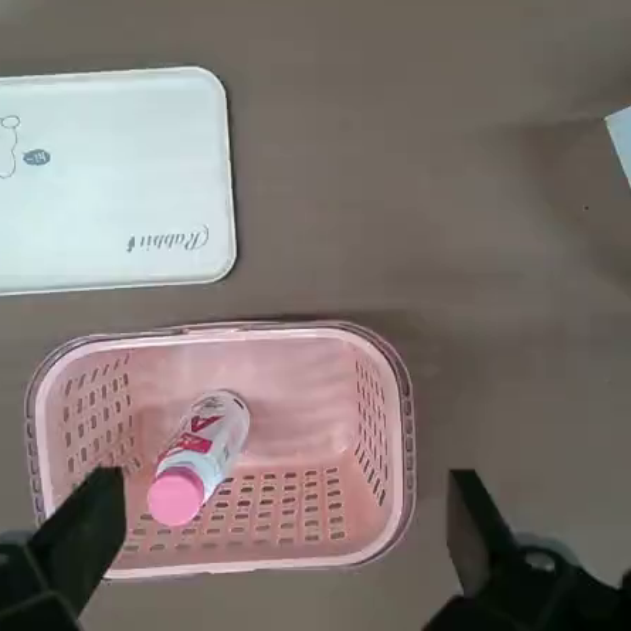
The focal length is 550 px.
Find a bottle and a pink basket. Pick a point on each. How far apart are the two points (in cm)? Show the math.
Bottle: pixel (197, 460), depth ≈ 42.3 cm
Pink basket: pixel (318, 495), depth ≈ 53.3 cm
Difference across the image ≈ 11.4 cm
Depth difference = 53.3 - 42.3 = 11.0 cm
Distance = √(difference across the image² + depth difference²) = √(11.4² + 11.0²) = 15.8 cm
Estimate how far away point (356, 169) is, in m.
0.578
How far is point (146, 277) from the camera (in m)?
0.581
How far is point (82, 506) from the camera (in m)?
0.118
